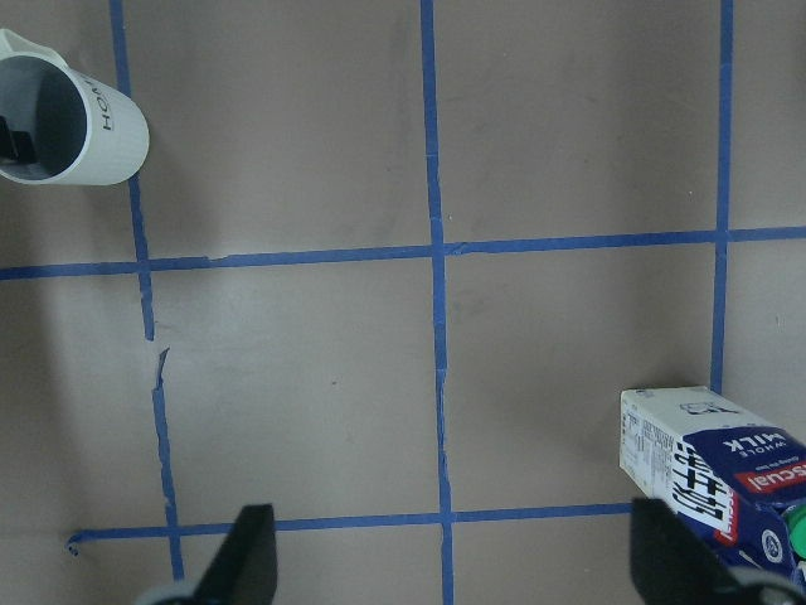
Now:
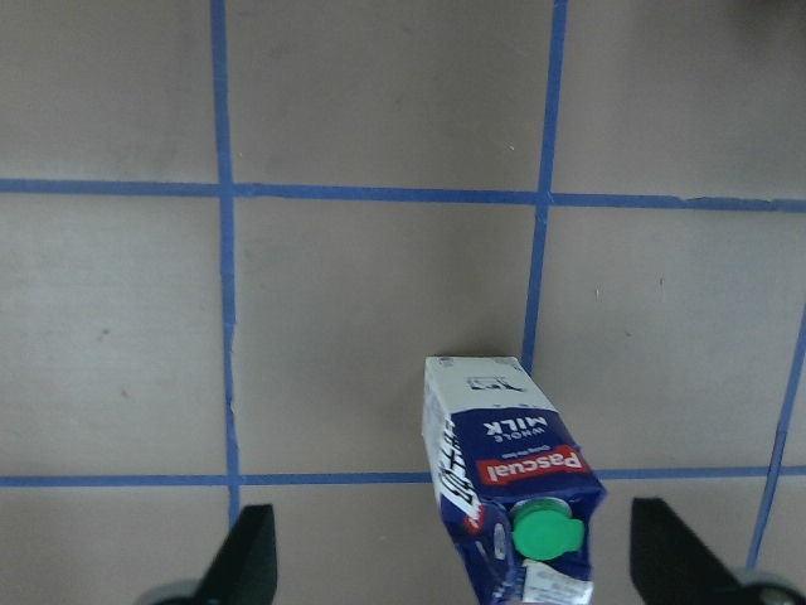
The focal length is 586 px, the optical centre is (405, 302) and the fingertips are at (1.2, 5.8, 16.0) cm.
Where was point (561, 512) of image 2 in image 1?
out of view
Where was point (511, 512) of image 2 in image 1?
[784, 516]
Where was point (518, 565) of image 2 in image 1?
[796, 566]
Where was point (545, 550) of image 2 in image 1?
out of view
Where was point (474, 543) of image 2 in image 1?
[736, 553]
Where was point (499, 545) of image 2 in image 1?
[771, 550]
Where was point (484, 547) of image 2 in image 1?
[749, 555]
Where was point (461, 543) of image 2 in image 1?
[722, 554]
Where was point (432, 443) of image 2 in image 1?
[652, 468]
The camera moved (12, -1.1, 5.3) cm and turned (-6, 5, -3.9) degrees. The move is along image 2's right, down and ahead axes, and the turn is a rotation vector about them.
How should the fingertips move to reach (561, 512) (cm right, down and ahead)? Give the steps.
Match in image 1: out of view, so can't triangulate
Depth ≈ 29.8 cm
Right of the camera = (x − centre x) × depth / focal length = (561 − 405) × 29.8 / 586 = 7.9 cm
Down from the camera = (y − centre y) × depth / focal length = (512 − 302) × 29.8 / 586 = 10.7 cm
From the fingertips = (right, down, depth) − fingertips = (7.9, 10.7, 29.8) − (1.2, 5.8, 16.0) = (6.7, 4.9, 13.8) cm
Between the fingers? no
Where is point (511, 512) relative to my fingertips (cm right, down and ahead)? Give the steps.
Match in image 1: (784, 516)
Lens distortion: small
Corrected for the turn = (784, 516) rotated by (6, -5, 3.9) degrees = (693, 462)
Parallax in x = 693 − 511 = 182 px
Pixels from centre = 693 − 405 = 288 px
Depth = (focal length × move right − pixels from centre × move ahead) / parallax = (586 × 12 − 288 × 5.3) / 182 = (7032 − 1526.4) / 182 = 5505.6 / 182 = 30.3 cm
Right of the camera = (x − centre x) × depth / focal length = (511 − 405) × 30.3 / 586 = 5.5 cm
Down from the camera = (y − centre y) × depth / focal length = (512 − 302) × 30.3 / 586 = 10.9 cm
From the fingertips = (right, down, depth) − fingertips = (5.5, 10.9, 30.3) − (1.2, 5.8, 16.0) = (4.3, 5.1, 14.3) cm
Between the fingers? no
